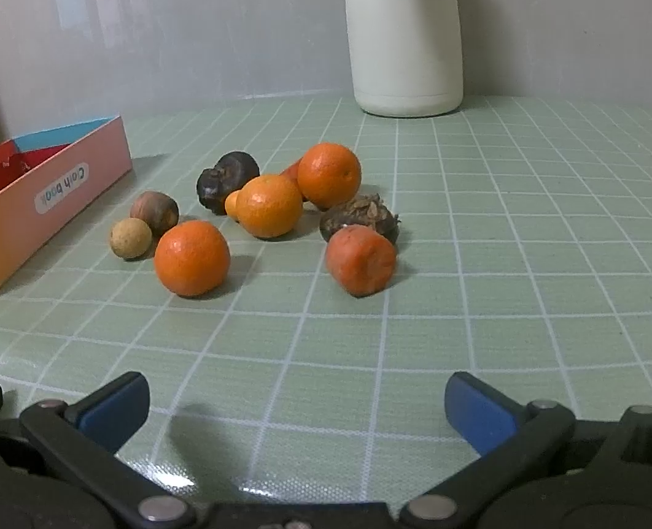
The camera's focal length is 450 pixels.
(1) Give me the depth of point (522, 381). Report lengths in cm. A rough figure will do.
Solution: 16 cm.
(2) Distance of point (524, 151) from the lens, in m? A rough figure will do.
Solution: That's 0.37 m.
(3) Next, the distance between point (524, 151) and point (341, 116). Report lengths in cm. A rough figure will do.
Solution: Approximately 22 cm.
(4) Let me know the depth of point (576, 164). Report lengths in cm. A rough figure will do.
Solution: Looks like 34 cm.
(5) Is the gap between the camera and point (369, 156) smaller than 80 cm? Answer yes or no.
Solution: yes
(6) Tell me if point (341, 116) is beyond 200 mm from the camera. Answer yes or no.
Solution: yes
